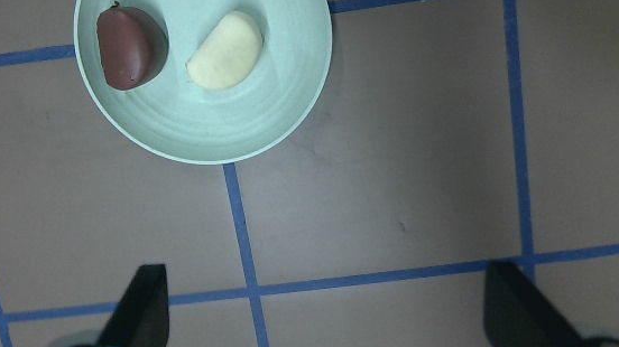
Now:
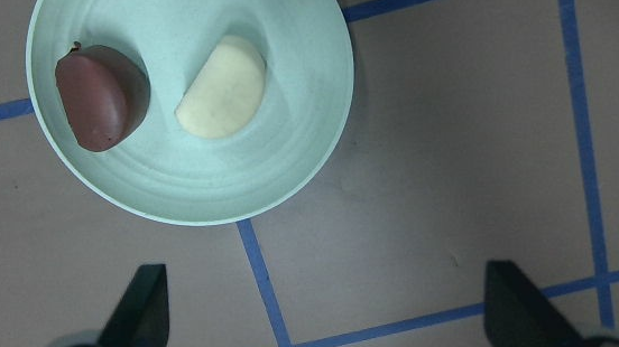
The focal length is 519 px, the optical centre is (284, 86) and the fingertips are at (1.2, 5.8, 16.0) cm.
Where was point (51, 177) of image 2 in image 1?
[78, 113]
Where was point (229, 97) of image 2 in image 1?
[230, 56]
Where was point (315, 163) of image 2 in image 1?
[292, 123]
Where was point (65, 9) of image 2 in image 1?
out of view
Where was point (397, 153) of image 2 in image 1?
[363, 127]
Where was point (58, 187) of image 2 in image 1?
[83, 122]
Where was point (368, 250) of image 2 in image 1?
[331, 208]
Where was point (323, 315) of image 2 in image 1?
[287, 261]
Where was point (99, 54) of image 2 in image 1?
[132, 12]
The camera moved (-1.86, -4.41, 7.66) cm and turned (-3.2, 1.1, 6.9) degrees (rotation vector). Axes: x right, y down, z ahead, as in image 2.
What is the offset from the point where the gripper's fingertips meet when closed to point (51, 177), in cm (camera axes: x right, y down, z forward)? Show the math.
Same point in image 1: (78, 113)
Lens distortion: small
Without the rotation = (78, 113) rotated by (3.2, -1.1, -6.9) degrees = (70, 109)
Disparity in y = 109 - 177 = -68 px
Pixels from centre = 109 - 86 = 23 px
Depth = (focal length × move down - pixels from centre × move ahead) / disparity = (519 × (-4.41) - 23 × 7.66) / (-68) = (-2288.79 - 176.18) / (-68) = -2464.97 / (-68) = 36.2 cm
Right of the camera = (x - centre x) × depth / focal length = (51 - 284) × 36.2 / 519 = -16.3 cm
Down from the camera = (y - centre y) × depth / focal length = (177 - 86) × 36.2 / 519 = 6.3 cm
Offset = (right, down, depth) - fingertips = (-16.3, 6.3, 36.2) - (1.2, 5.8, 16.0) = (-17.5, 0.5, 20.2) cm
Between the fingers? no
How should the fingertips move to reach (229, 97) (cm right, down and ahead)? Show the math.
Same point in image 1: (230, 56)
Lens distortion: small
Without the rotation = (230, 56) rotated by (3.2, -1.1, -6.9) degrees = (215, 34)
Disparity in y = 34 - 97 = -63 px
Pixels from centre = 34 - 86 = -52 px
Depth = (focal length × move down - pixels from centre × move ahead) / disparity = (519 × (-4.41) - (-52) × 7.66) / (-63) = (-2288.79 - (-398.32)) / (-63) = -1890.47 / (-63) = 30.0 cm
Right of the camera = (x - centre x) × depth / focal length = (229 - 284) × 30.0 / 519 = -3.2 cm
Down from the camera = (y - centre y) × depth / focal length = (97 - 86) × 30.0 / 519 = 0.6 cm
Offset = (right, down, depth) - fingertips = (-3.2, 0.6, 30.0) - (1.2, 5.8, 16.0) = (-4.4, -5.2, 14.0) cm
Between the fingers? no
